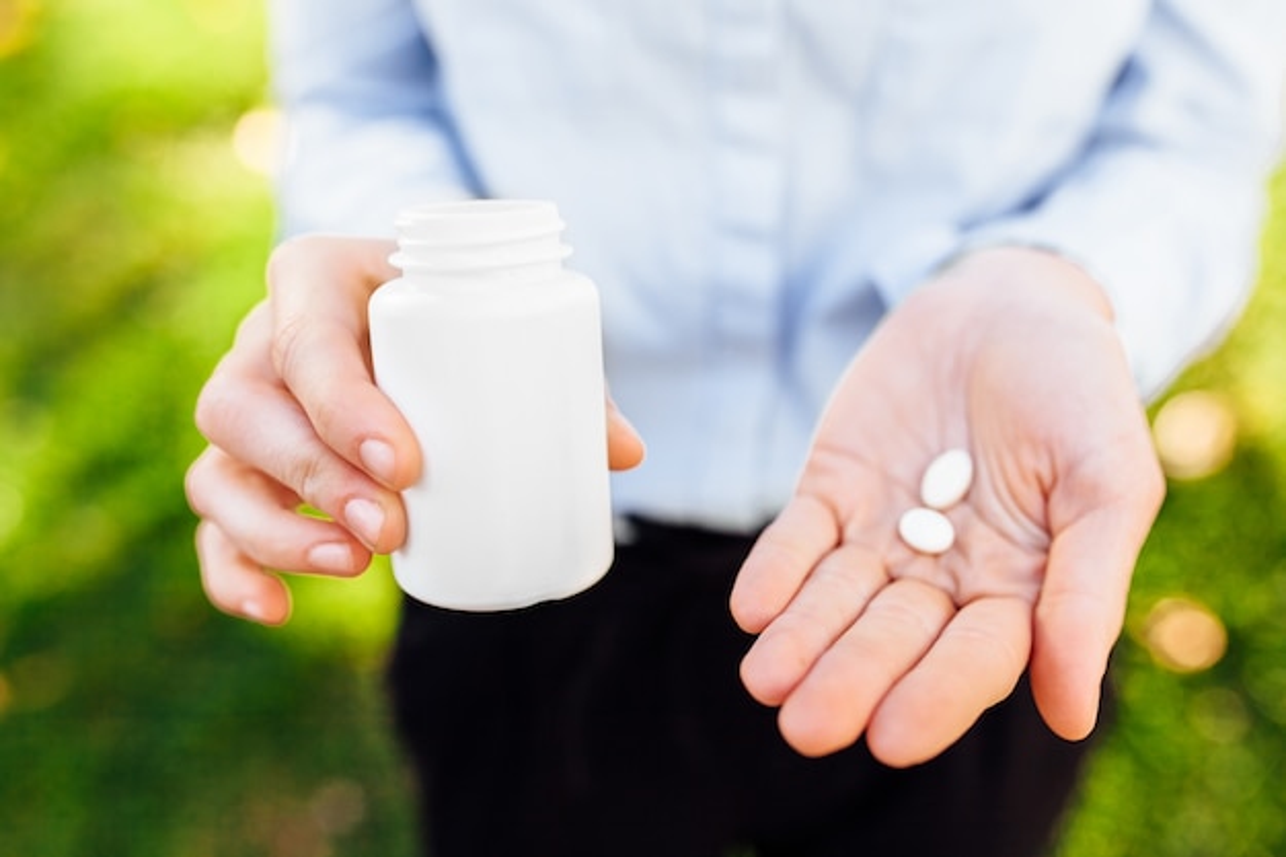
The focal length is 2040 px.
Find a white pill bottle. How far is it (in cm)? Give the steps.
Pixel: (494, 405)
Opposite edges: (477, 200), (518, 607)
Apparent span = √((518 - 477)² + (607 - 200)²) = 409 px
Real span ≈ 9.0 cm
Distance = focal length · real span / apparent span = 2040 · 9.0 / 409 = 44.9 cm
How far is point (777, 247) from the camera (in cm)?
53.7
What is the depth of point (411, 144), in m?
0.562
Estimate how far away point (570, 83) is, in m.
0.530
